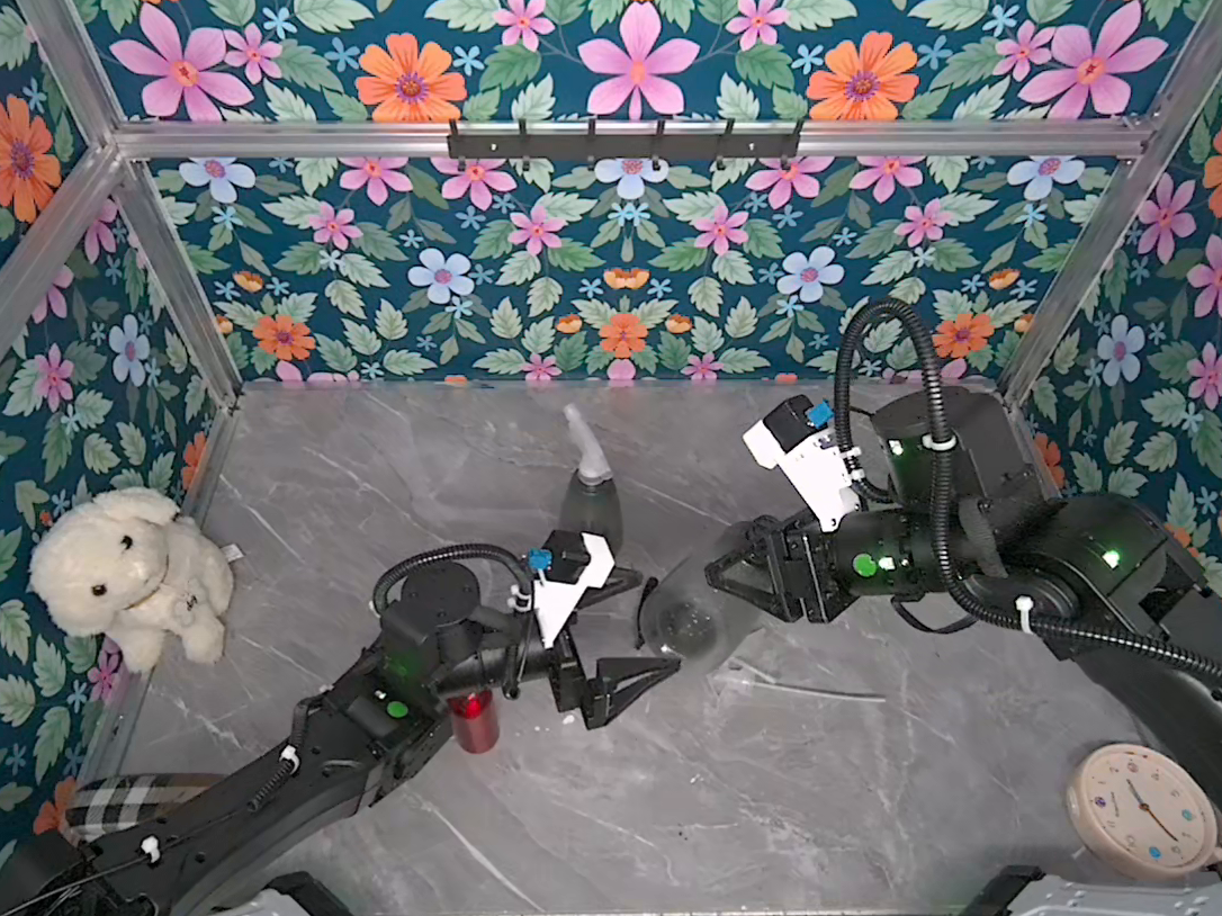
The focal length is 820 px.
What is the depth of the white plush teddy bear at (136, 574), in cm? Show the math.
Edges: (50, 519), (223, 630)
Actual span ≈ 21.7 cm
Apparent span = sqrt((223 - 50)^2 + (630 - 519)^2) = 206 px
Distance from the camera = focal length * actual span / apparent span = 820 * 21.7 / 206 = 86.4 cm
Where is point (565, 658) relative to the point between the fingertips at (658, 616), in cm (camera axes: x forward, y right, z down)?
-7.3, -7.8, 1.9
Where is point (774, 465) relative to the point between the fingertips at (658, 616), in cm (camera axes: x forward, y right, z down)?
-12.2, 7.0, -12.9
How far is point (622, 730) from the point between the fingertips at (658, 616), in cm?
26.5
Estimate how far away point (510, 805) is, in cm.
85.7
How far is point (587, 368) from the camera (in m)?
1.253
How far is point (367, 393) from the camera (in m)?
1.240
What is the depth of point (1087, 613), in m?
0.420
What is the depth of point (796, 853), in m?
0.823
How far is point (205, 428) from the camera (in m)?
1.229
